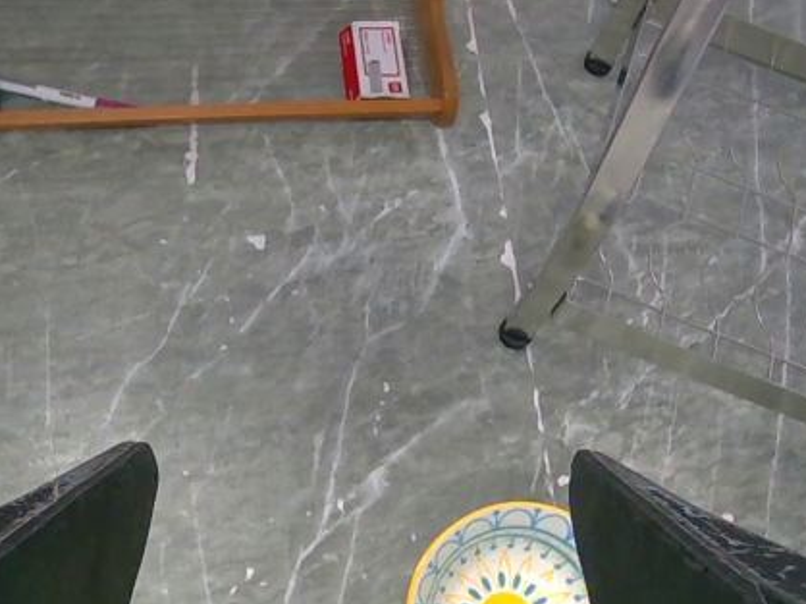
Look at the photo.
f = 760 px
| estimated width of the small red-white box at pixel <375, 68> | 4.5cm |
